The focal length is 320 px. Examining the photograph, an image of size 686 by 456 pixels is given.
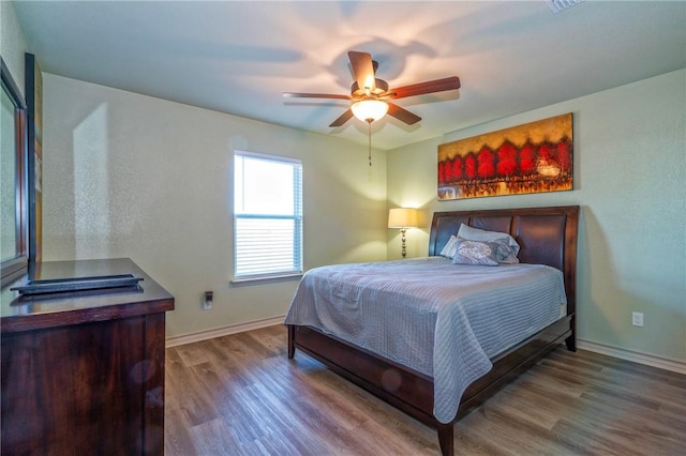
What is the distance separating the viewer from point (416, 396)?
182 centimetres

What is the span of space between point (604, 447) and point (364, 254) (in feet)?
11.2

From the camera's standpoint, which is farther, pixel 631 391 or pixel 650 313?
pixel 650 313

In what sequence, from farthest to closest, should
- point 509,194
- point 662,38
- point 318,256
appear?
point 318,256
point 509,194
point 662,38

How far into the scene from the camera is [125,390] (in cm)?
101

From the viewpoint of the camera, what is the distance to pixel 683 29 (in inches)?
81.9

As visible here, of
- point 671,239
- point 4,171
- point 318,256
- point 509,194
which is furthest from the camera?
point 318,256

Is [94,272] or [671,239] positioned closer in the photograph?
[94,272]

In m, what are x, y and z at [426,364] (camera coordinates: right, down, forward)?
(0.44, 0.73, 1.73)

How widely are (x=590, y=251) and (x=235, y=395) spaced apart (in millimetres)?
3359

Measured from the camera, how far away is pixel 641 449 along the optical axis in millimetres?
1719

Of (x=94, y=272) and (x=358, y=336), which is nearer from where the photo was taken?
(x=94, y=272)

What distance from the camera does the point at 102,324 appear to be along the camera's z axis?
38.7 inches

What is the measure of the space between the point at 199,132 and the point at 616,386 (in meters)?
4.25

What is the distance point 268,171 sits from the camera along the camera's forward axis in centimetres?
391

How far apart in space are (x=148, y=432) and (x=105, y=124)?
286cm

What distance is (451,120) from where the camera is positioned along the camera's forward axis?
3.77 m

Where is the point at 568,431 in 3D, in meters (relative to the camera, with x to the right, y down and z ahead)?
(1.29, 1.17, 1.85)

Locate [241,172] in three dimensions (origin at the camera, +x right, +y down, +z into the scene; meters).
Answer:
(-1.15, -0.63, 3.69)

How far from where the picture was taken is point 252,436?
1.84 m

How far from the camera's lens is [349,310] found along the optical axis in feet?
7.53

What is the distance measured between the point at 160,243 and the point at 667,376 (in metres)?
4.49

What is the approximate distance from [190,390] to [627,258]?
378 cm
